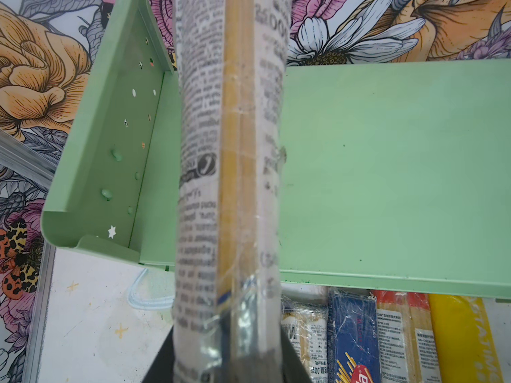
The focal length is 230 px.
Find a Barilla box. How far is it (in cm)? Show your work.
Location: (353, 348)
Opposite edges: (328, 347), (378, 346)
Apparent size = sqrt((378 - 328)**2 + (347 - 346)**2) = 50 px
Actual size ~ 7.2 cm
Distance from the camera = focal length * actual size / apparent size = 230 * 7.2 / 50 = 33.1 cm
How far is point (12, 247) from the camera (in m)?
0.471
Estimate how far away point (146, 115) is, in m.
0.217
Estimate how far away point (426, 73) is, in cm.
22.1
